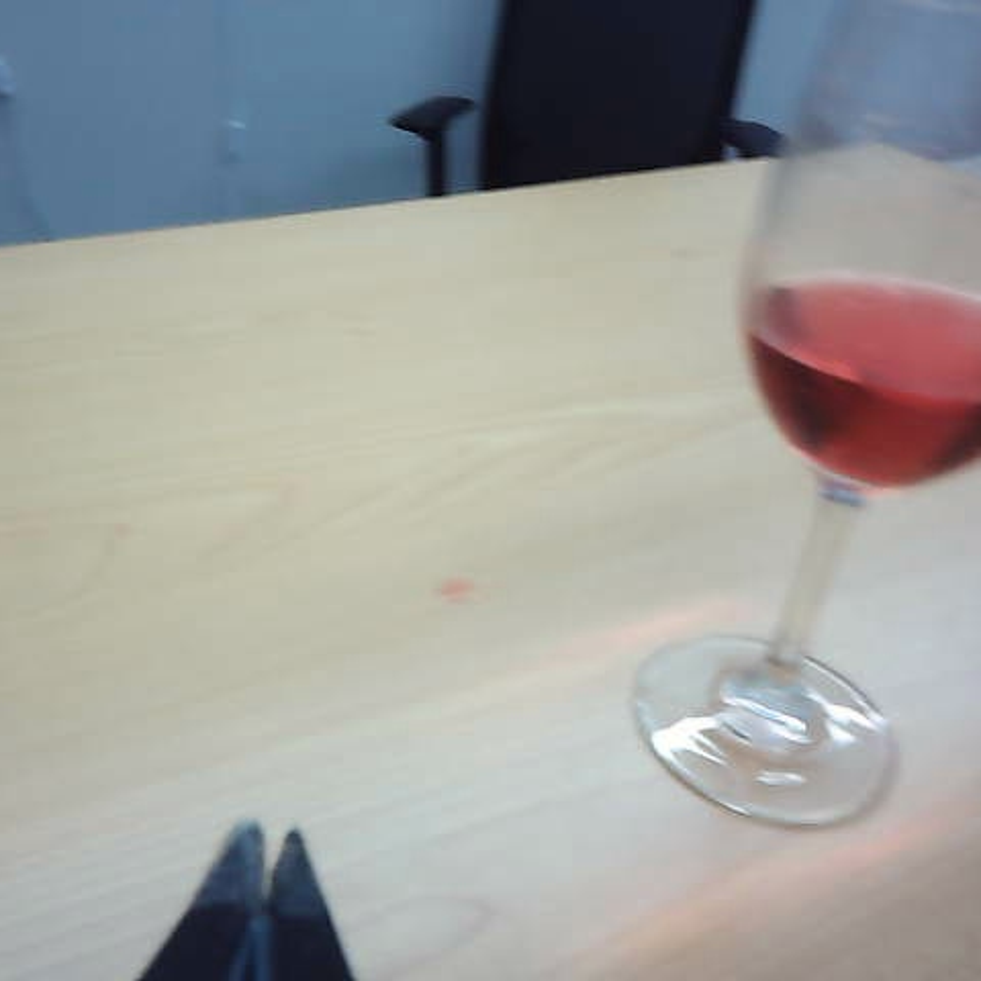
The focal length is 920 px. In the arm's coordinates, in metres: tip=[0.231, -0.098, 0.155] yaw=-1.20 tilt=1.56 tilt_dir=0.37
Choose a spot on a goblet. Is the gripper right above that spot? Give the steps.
Goblet: pixel (834, 473)
Spot straight below the gripper: below the image
Error right in the image ≈ 0.117 m
Error up in the image ≈ 0.126 m
Image right, in the arm's axes = (cos(yaw), sin(yaw)) = (cos(-1.20), sin(-1.20)) = (0.362, -0.932)
Image up, in the arm's axes = (-sin(yaw), cos(yaw)) = (0.932, 0.362)
Move = error right × image right + error up × image up = 0.117 × (0.362, -0.932) + 0.126 × (0.932, 0.362) = (0.160, -0.063) m
Target = tip + move = (0.231, -0.098) + (0.160, -0.063) = (0.391, -0.161) m
Distance to move = √(0.160² + (-0.063)²) = 0.172 m
Lined up (within 0.02 m)? 0.172 ≥ 0.02, so no
